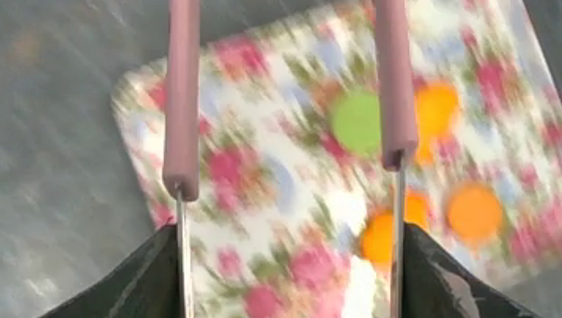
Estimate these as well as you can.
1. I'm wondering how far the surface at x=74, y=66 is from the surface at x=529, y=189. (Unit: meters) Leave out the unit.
0.325
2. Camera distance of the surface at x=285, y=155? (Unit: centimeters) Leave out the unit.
45.3
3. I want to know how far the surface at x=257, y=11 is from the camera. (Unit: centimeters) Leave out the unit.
46.1
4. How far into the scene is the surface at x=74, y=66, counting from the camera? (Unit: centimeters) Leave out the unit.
43.4
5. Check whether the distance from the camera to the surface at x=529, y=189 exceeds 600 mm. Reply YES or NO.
NO
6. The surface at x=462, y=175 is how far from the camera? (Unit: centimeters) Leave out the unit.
47.5
